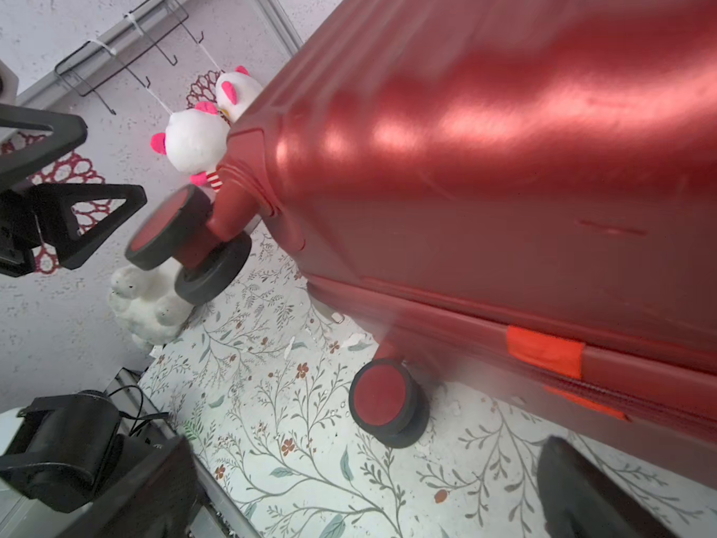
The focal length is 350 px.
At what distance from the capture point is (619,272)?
10.1cm

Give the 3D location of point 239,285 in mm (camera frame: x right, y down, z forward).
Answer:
(-200, 25, 601)

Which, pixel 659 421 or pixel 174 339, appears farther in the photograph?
pixel 174 339

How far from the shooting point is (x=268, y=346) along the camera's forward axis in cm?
46.9

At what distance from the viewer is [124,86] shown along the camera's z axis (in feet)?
2.069

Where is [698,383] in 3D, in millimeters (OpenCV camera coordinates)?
(109, 34, 112)

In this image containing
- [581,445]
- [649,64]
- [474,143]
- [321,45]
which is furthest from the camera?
[581,445]

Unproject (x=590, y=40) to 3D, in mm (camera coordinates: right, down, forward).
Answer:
(59, -54, 87)

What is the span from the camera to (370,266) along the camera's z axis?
19.3 centimetres

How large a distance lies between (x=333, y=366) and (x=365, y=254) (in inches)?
9.12

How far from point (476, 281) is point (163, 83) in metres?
0.748

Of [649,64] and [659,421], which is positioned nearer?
[649,64]

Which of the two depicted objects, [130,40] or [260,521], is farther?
[130,40]

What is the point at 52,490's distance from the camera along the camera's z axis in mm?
333

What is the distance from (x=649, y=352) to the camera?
118mm

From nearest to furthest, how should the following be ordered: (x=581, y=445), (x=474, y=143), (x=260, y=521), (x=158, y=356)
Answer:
(x=474, y=143) < (x=581, y=445) < (x=260, y=521) < (x=158, y=356)

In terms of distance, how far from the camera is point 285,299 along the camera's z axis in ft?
1.670

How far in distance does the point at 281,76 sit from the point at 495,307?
174 mm

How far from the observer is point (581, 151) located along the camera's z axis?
0.087 meters

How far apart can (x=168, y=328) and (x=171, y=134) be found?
0.328 m

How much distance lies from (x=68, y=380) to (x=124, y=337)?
0.324 ft

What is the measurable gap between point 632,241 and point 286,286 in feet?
1.553

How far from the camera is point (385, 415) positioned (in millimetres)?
267
